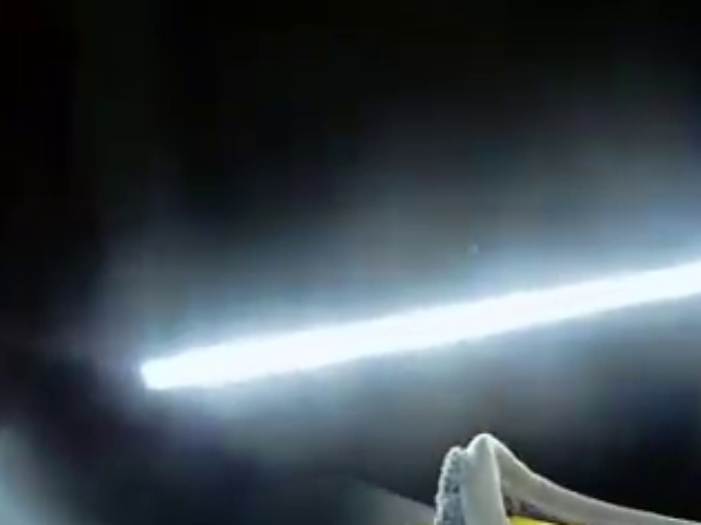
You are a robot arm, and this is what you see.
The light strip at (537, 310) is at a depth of 1.7 m.
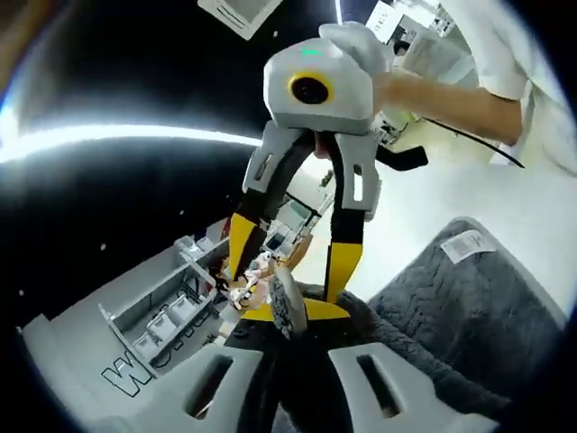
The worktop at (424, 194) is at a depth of 0.3 m.
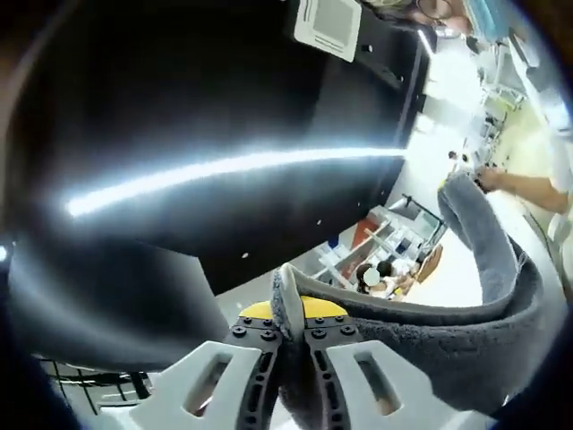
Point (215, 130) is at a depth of 1.5 m.
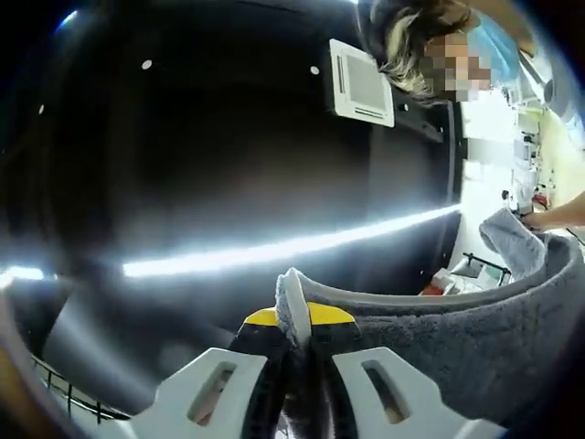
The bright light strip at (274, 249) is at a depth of 1.8 m.
